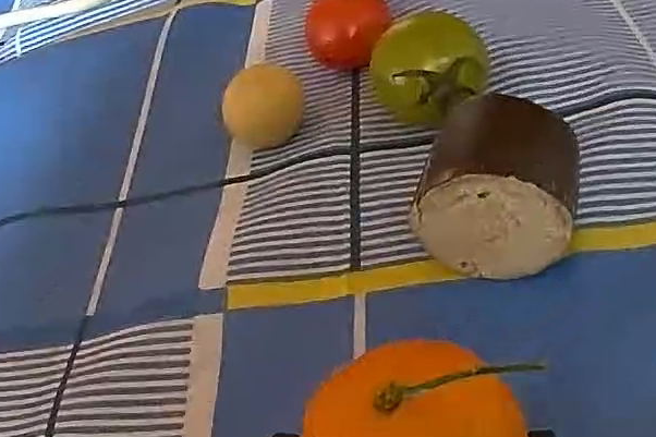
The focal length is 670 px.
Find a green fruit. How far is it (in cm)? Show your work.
Position in the image: (427, 60)
Opposite edges: (380, 101), (473, 29)
Size in pixels = sqrt((473 - 380)^2 + (101 - 29)^2) = 118 px
Real size ≈ 3.2 cm
Distance = focal length * real size / size in pixels = 670 * 3.2 / 118 = 18.2 cm
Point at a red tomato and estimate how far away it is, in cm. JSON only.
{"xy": [343, 25], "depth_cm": 20.3}
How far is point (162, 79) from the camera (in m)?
0.23
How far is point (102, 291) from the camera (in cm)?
17.5
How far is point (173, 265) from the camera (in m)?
0.18
